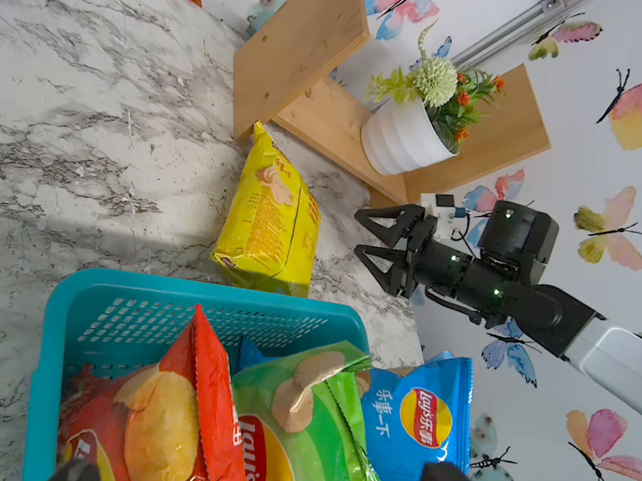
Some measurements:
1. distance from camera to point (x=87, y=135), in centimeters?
38.9
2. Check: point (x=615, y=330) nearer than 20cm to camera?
no
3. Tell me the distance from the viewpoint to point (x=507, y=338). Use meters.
0.808
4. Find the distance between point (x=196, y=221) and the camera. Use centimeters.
47.2
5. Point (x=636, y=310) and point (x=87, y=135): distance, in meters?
0.798
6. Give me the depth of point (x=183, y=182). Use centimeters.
47.3
